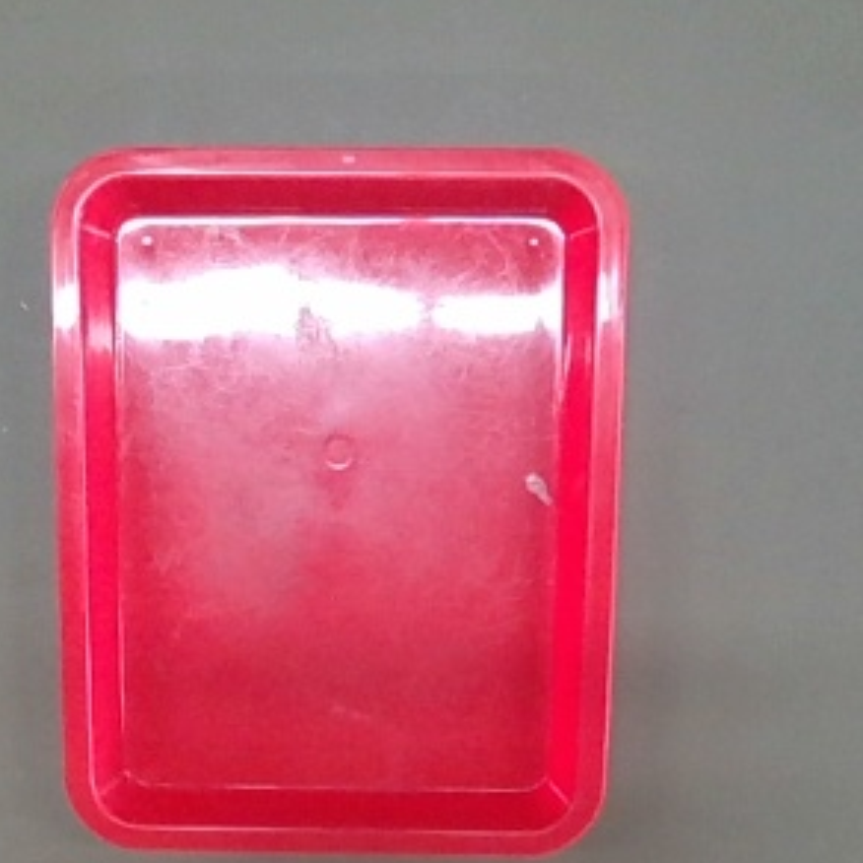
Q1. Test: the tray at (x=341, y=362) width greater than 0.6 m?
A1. No

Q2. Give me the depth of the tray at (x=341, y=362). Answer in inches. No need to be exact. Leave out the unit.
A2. 22

